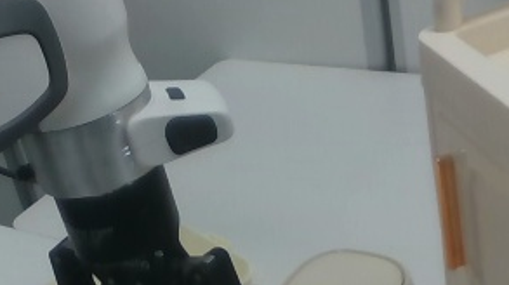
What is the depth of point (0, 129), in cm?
56.3
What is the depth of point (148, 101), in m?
0.645
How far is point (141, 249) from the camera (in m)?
0.672
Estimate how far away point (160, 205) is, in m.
0.672
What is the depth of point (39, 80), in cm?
57.2
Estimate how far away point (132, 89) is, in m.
0.630
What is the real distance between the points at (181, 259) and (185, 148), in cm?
8.1
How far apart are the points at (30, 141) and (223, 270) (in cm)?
14.9
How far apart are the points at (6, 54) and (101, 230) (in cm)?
14.7
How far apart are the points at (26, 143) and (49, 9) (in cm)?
9.3
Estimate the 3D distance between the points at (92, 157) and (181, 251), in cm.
10.1
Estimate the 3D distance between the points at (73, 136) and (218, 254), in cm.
12.6
